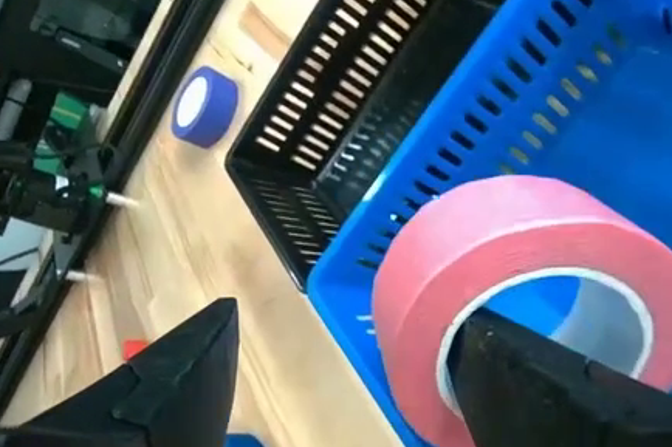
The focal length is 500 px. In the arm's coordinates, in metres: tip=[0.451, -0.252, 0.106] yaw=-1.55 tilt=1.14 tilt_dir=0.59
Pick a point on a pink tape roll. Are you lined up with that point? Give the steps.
Pink tape roll: pixel (538, 307)
Going straight down, the gripper lands at: (560, 387)
Gap right in the picture ≈ 0.001 m
Gap up in the picture ≈ 0.027 m
Picture right, in the arm's axes = (cos(yaw), sin(yaw)) = (cos(-1.55), sin(-1.55)) = (0.021, -1.000)
Picture up, in the arm's axes = (-sin(yaw), cos(yaw)) = (1.000, 0.021)
Move = gap right × picture right + gap up × picture up = 0.001 × (0.021, -1.000) + 0.027 × (1.000, 0.021) = (0.027, 0.000) m
Goal = tip + move = (0.451, -0.252) + (0.027, 0.000) = (0.478, -0.252) m
Length of the move = √(0.027² + 0.000²) = 0.027 m
Lined up (within 0.02 m)? 0.027 ≥ 0.02, so no
